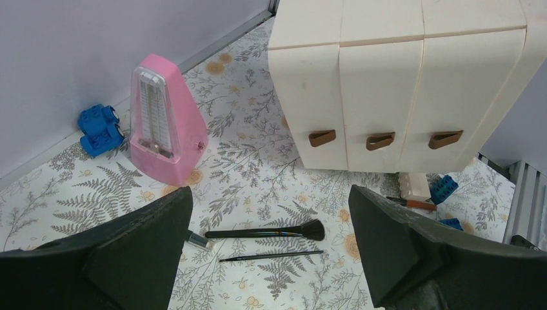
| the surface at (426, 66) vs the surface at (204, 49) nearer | surface at (426, 66) |
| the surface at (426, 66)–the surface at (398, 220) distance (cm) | 22.3 |
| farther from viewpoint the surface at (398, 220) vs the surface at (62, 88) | surface at (62, 88) |
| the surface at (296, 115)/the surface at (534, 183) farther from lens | surface at (534, 183) |
